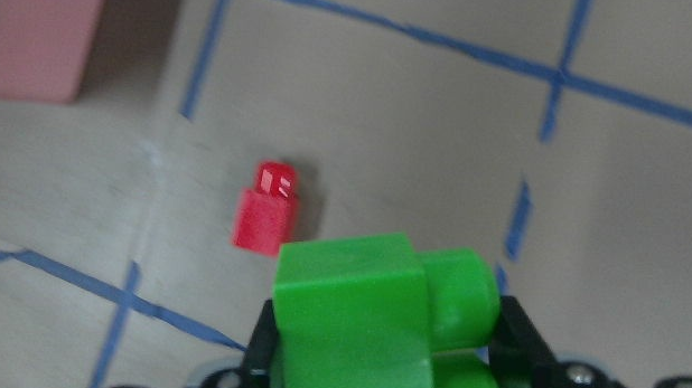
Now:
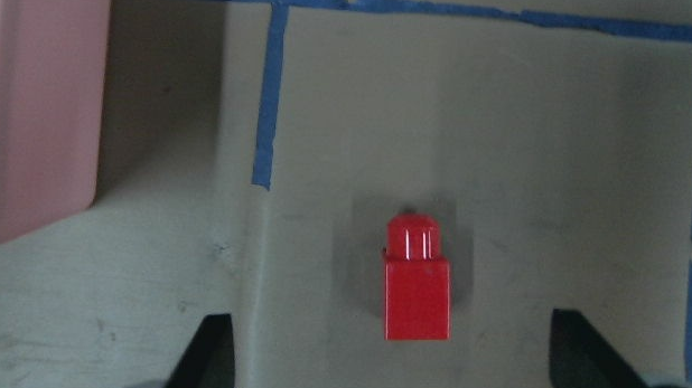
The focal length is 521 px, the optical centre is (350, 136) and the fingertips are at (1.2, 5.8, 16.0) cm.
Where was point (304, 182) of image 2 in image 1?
[215, 122]
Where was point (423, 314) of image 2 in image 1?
[263, 234]
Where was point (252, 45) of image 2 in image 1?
[201, 10]
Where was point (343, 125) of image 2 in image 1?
[252, 85]
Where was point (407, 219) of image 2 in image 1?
[272, 163]
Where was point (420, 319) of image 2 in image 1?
[259, 237]
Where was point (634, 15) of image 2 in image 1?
[497, 45]
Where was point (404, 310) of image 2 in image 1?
[250, 227]
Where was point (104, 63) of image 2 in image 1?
out of view
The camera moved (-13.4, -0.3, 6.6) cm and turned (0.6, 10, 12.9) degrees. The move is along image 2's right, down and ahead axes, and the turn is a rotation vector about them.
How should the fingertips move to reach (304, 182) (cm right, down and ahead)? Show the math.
Match in image 1: (215, 122)
Lens distortion: small
With the camera's turn undone = (215, 122) rotated by (-0.6, -10, -12.9) degrees = (114, 170)
Shift in x = 114 − 304 = -190 px
Pixels from centre = 114 − 350 = -236 px
Depth = (focal length × move right − pixels from centre × move ahead) / shift = (521 × (-13.4) − (-236) × 6.6) / (-190) = (-6981.4 − (-1557.6)) / (-190) = -5423.8 / (-190) = 28.5 cm
Right of the camera = (x − centre x) × depth / focal length = (304 − 350) × 28.5 / 521 = -2.5 cm
Down from the camera = (y − centre y) × depth / focal length = (182 − 136) × 28.5 / 521 = 2.5 cm
From the fingertips = (right, down, depth) − fingertips = (-2.5, 2.5, 28.5) − (1.2, 5.8, 16.0) = (-3.7, -3.3, 12.5) cm
Would the fingertips close on that exact spot? no
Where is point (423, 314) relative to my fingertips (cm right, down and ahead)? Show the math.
Match in image 1: (263, 234)
Lens distortion: small
With the camera's turn undone = (263, 234) rotated by (-0.6, -10, -12.9) degrees = (193, 272)
Shift in x = 193 − 423 = -230 px
Pixels from centre = 193 − 350 = -157 px
Depth = (focal length × move right − pixels from centre × move ahead) / shift = (521 × (-13.4) − (-157) × 6.6) / (-230) = (-6981.4 − (-1036.2)) / (-230) = -5945.2 / (-230) = 25.8 cm
Right of the camera = (x − centre x) × depth / focal length = (423 − 350) × 25.8 / 521 = 3.6 cm
Down from the camera = (y − centre y) × depth / focal length = (314 − 136) × 25.8 / 521 = 8.8 cm
From the fingertips = (right, down, depth) − fingertips = (3.6, 8.8, 25.8) − (1.2, 5.8, 16.0) = (2.4, 3.0, 9.8) cm
Would the fingertips close on that exact spot? no
